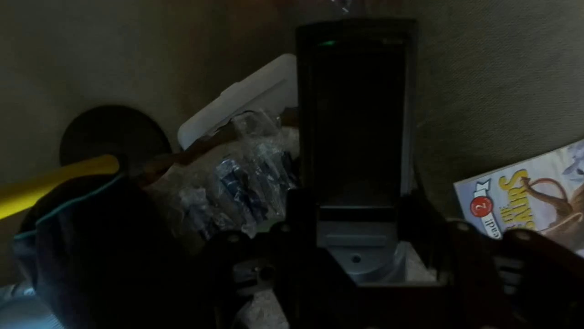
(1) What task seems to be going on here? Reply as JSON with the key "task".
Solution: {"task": "reaching over a group of mixed objects, possibly to pick one up or tidy them"}
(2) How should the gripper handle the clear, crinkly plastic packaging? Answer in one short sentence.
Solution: Pinch it gently and lift slowly so the thin plastic doesn't tear or slip.
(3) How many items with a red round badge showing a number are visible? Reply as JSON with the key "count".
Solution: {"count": 1}
(4) How far apart are the white case at column 255, row 95 and the spot at column 361, row 118 in real space, point to point?
Solution: 0.793m
